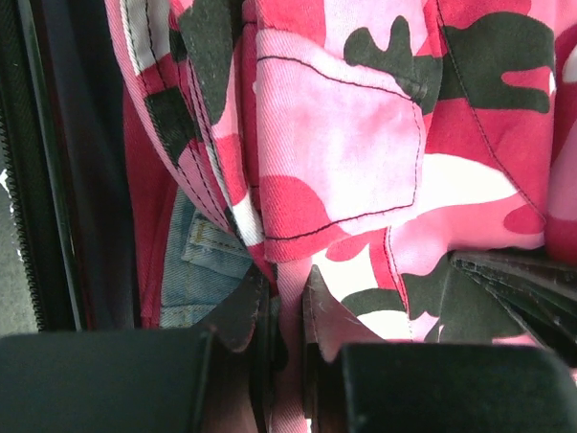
Input: Camera-to-garment at (351, 163) range? In cm, please.
Output: About 13.7 cm.
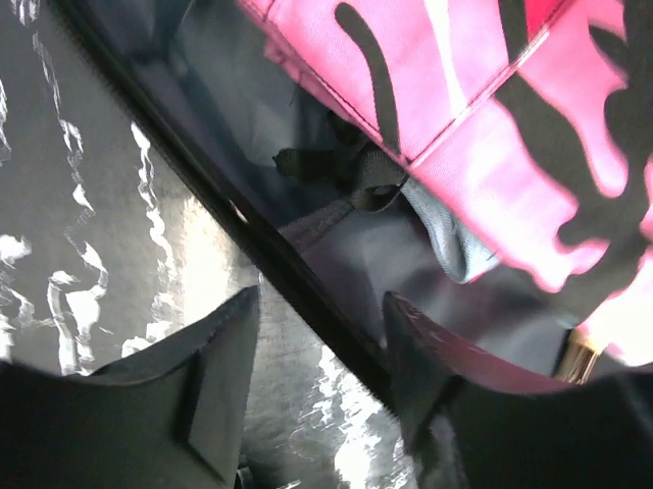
Input: Camera-to-pink cloth at (531, 122) range? In cm, please.
Output: About 14.4 cm.
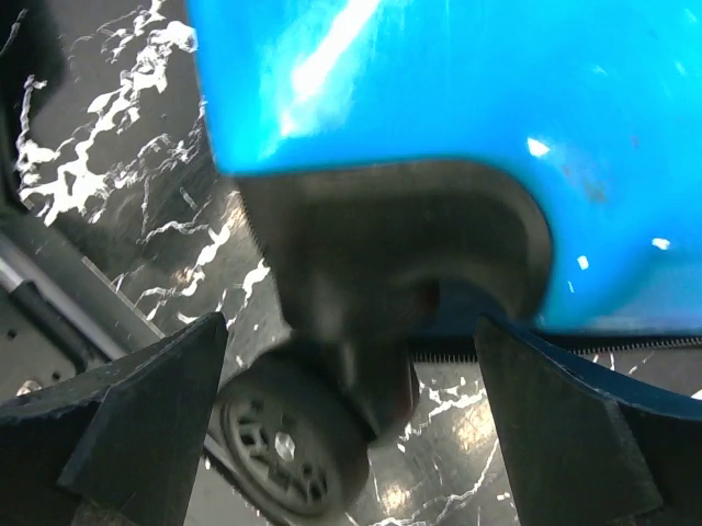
Input: Camera-to-near-corner wheel at (291, 454) range? In cm, please.
Output: About 13.6 cm.
